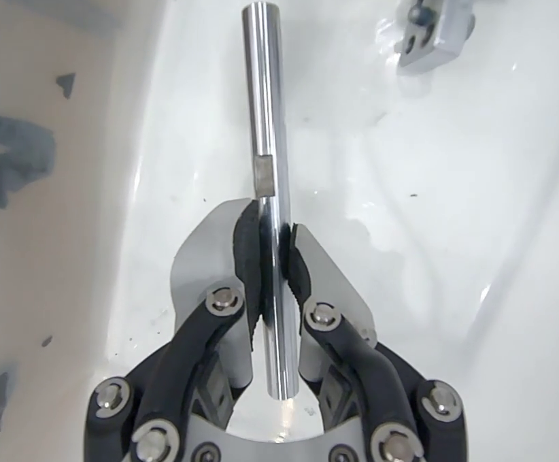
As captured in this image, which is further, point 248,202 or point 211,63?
point 211,63

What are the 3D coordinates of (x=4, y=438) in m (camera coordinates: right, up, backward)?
(-0.117, -0.088, -0.127)

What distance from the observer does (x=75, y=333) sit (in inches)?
6.10

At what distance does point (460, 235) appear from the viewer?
13.6 centimetres

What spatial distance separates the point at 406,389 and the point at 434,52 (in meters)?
0.101

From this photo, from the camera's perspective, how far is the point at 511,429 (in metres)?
0.149

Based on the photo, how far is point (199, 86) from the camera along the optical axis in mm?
141

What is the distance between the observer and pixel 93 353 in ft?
0.563

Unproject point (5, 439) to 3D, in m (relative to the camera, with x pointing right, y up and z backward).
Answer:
(-0.117, -0.090, -0.128)

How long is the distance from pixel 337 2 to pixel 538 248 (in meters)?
0.129

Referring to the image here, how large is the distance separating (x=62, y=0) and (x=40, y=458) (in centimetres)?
20.2

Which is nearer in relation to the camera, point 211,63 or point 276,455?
point 276,455

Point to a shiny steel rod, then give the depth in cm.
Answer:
(264,90), 11.2 cm

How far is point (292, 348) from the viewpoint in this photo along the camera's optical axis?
0.128 m

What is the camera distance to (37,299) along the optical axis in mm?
126

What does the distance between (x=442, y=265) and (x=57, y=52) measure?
165 mm

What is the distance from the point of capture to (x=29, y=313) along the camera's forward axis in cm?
12.4
